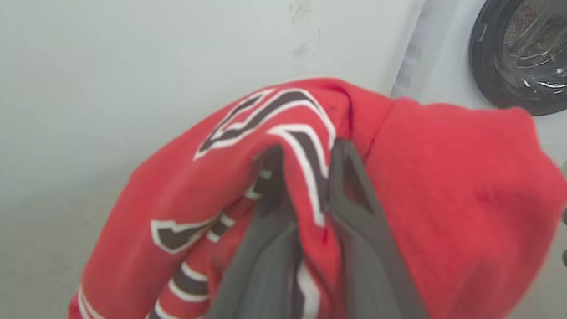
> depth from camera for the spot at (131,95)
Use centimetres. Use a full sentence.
The spot at (131,95) lies at roughly 55.4 cm from the camera.
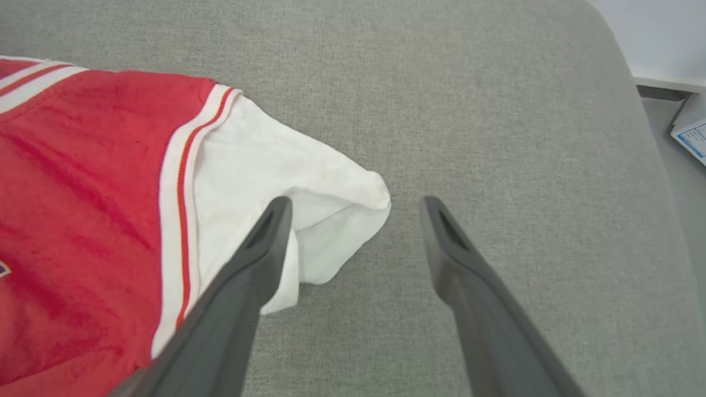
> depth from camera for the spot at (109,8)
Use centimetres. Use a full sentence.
The spot at (109,8) lies at roughly 22.4 cm from the camera.
